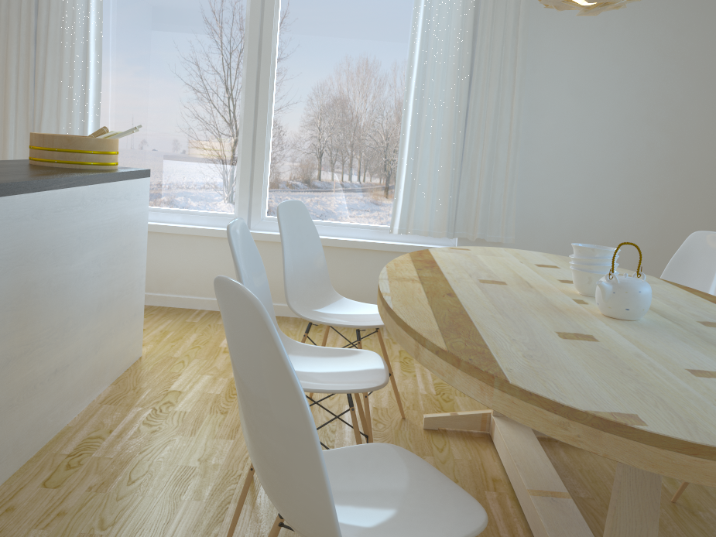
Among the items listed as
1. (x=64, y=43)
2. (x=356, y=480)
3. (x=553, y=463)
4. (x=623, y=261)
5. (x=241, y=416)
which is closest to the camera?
(x=241, y=416)

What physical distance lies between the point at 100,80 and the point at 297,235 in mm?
2230

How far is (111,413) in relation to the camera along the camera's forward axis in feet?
9.15

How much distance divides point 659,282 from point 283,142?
8.56 ft

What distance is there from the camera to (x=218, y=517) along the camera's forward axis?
2.11m

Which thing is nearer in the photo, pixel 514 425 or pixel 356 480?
pixel 356 480

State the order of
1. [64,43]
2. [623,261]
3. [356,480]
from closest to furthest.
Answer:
[356,480]
[64,43]
[623,261]

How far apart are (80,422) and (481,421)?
5.24 ft

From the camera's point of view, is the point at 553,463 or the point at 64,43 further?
the point at 64,43

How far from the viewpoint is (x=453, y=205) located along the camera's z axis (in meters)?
4.26

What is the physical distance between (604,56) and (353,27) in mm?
1589

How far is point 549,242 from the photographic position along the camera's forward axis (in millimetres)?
4421

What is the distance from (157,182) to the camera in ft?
14.7

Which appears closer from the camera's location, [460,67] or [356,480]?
[356,480]

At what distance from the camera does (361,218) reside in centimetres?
450

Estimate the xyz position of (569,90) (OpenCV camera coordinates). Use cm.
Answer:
(133, -112, 425)

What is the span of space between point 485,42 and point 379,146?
920 millimetres

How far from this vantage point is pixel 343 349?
2.29 meters

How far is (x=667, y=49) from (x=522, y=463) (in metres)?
3.03

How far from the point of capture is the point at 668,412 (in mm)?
1205

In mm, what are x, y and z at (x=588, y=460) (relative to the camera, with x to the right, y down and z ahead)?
(901, 746, 2729)

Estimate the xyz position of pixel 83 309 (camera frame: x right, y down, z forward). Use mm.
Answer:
(-1075, 158, 2693)

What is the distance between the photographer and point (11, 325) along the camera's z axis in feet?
7.01
